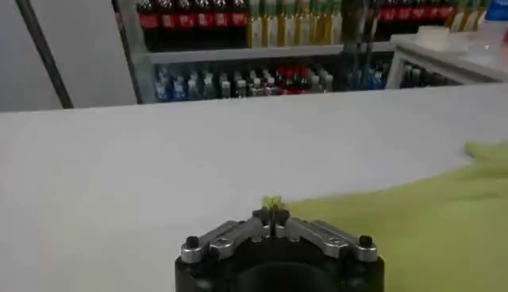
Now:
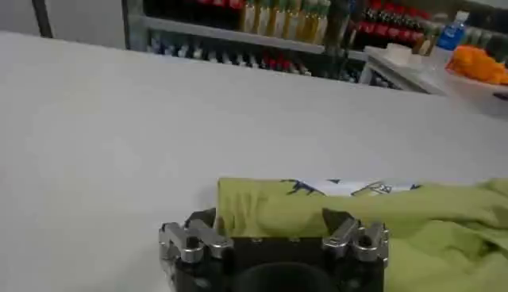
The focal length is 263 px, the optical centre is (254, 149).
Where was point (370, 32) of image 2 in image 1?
[392, 18]
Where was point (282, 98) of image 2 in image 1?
[326, 133]
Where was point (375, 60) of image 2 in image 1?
[405, 49]
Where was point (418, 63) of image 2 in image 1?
[462, 42]
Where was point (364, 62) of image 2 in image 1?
[392, 52]
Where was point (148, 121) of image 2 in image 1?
[165, 214]
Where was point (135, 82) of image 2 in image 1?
[143, 150]
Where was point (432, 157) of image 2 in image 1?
out of view
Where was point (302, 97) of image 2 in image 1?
[349, 125]
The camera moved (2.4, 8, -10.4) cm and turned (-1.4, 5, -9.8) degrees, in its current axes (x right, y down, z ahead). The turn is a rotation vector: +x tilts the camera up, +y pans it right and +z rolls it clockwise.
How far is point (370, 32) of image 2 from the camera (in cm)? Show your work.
Same point in image 1: (392, 18)
Lens distortion: small
With the camera's turn undone = (392, 18) rotated by (1.4, -5, 9.8) degrees = (385, 39)
Shift in x = 385 - 370 = 15 px
Pixels from centre = 385 - 254 = 131 px
Depth = (focal length · move right - pixels from centre · move ahead) / shift = (263 · 2.4 - 131 · (-10.4)) / 15 = (631.2 - (-1362.4)) / 15 = 1993.6 / 15 = 132.9 cm
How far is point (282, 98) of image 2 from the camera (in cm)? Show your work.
Same point in image 1: (326, 133)
Lens distortion: small
With the camera's turn undone = (326, 133) rotated by (1.4, -5, 9.8) degrees = (304, 137)
Shift in y = 137 - 98 = 39 px
Pixels from centre = 137 - 149 = -12 px
Depth = (focal length · move down - pixels from centre · move ahead) / shift = (263 · 8 - (-12) · (-10.4)) / 39 = (2104 - 124.8) / 39 = 1979.2 / 39 = 50.7 cm
